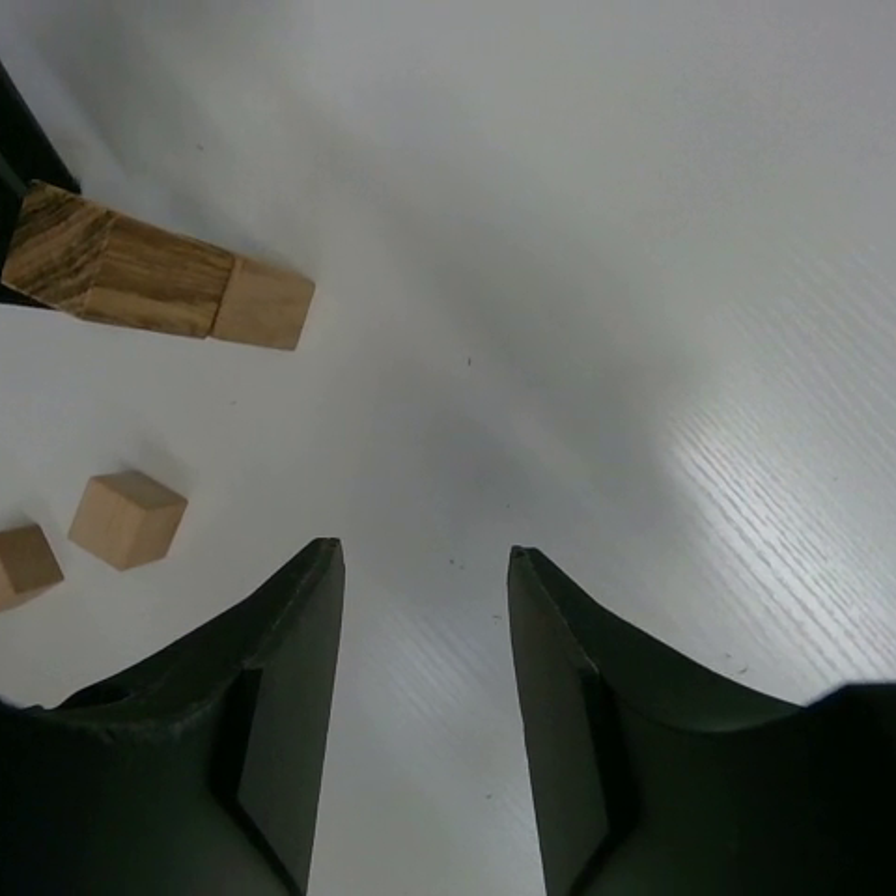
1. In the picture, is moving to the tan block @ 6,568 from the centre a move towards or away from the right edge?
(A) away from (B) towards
A
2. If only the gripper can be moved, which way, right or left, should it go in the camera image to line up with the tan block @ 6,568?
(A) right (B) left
B
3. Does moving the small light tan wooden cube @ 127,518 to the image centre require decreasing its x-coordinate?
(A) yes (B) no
B
